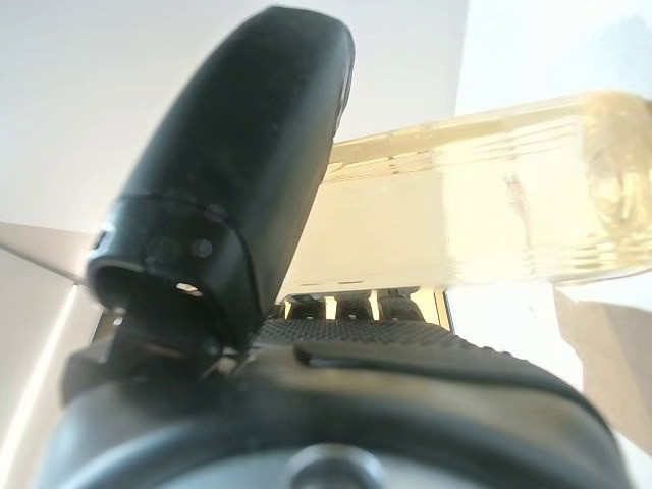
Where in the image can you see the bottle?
[479, 199]

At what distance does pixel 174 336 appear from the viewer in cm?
5.2

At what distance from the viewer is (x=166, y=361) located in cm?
5.3

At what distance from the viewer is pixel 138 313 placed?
0.054 meters

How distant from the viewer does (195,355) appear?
53 millimetres

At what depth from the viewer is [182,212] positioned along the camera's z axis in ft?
0.174

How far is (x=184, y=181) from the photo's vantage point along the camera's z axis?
0.055 m
